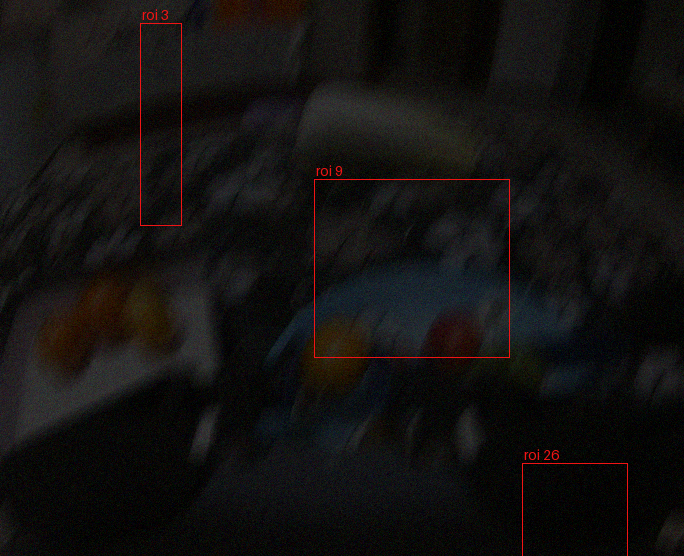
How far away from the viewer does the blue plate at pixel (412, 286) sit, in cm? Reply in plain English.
It's 21.9cm away.

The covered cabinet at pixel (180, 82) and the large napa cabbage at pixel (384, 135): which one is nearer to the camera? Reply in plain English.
The large napa cabbage, it seems.

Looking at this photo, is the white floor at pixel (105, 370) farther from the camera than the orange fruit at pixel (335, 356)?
Yes

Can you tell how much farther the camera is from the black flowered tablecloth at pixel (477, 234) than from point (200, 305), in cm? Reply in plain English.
It's 7.5cm deeper.

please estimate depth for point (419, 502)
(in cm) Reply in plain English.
The camera is 4.8cm from point (419, 502).

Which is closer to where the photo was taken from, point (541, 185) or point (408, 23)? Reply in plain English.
Point (541, 185) sits closer.

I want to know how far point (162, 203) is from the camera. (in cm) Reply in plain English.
32.0cm, roughly.

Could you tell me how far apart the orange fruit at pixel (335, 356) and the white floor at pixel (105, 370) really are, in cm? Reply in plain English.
Just about 16.5cm.

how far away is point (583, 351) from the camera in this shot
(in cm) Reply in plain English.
13.0cm from the camera.

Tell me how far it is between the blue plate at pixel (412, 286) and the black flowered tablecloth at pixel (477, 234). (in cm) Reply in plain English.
Best guess: 12.7cm.

